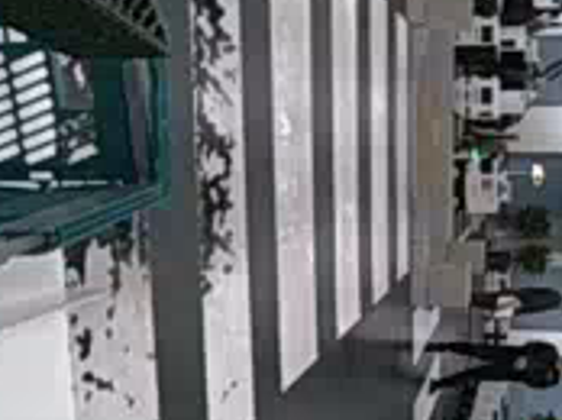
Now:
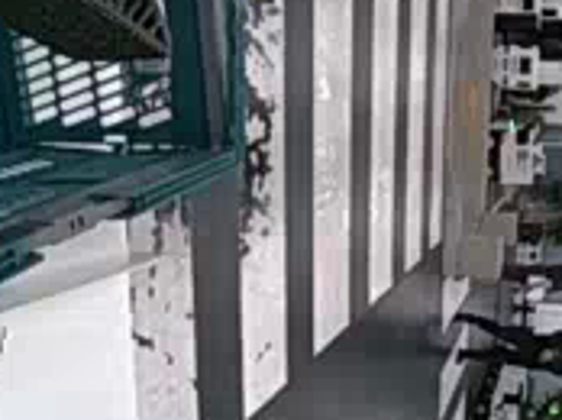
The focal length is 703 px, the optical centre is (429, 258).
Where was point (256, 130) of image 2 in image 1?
[215, 167]
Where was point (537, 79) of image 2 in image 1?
[499, 108]
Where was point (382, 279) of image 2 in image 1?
[350, 312]
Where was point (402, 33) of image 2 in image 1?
[361, 67]
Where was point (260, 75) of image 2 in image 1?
[217, 112]
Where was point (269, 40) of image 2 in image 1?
[226, 77]
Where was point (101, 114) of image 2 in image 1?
[25, 152]
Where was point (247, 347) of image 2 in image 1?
[211, 386]
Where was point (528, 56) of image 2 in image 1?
[488, 86]
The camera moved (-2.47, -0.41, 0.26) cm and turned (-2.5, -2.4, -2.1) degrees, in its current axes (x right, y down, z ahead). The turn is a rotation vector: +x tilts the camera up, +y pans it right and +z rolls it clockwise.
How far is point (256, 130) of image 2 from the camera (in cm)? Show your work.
Same point in image 1: (215, 167)
Lens distortion: small
With the camera's turn undone = (215, 167) rotated by (2.5, 2.4, 2.1) degrees = (249, 130)
Disparity in x = 249 - 256 = -7 px, too small to triangulate
Estimated depth ~ 252.5 cm
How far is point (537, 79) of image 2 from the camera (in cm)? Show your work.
Same point in image 1: (499, 108)
Lens distortion: small
With the camera's turn undone = (499, 108) rotated by (2.5, 2.4, 2.1) degrees = (536, 78)
Disparity in x = 536 - 537 = -1 px, too small to triangulate
Estimated depth ~ 925.4 cm
